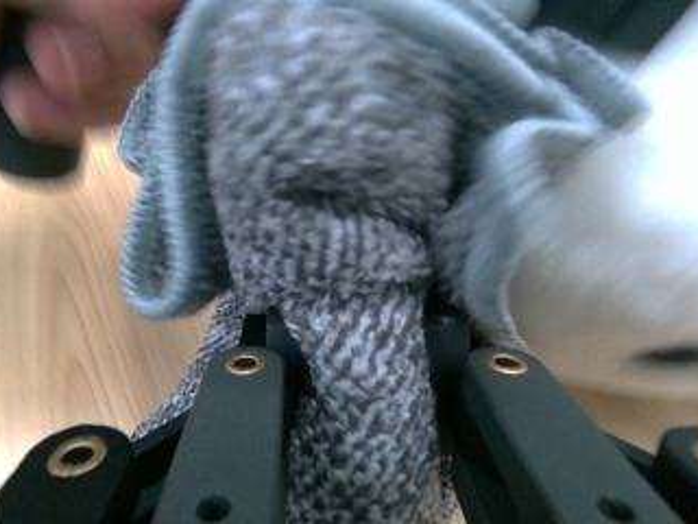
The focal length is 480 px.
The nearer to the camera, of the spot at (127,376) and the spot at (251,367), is the spot at (251,367).
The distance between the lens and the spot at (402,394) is 7 centimeters.
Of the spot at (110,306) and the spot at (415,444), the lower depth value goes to the spot at (415,444).
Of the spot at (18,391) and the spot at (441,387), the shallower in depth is the spot at (441,387).
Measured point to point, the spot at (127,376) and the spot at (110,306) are 4 centimeters apart.
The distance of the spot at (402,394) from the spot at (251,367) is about 2 centimeters.
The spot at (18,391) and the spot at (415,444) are 18 centimeters apart.
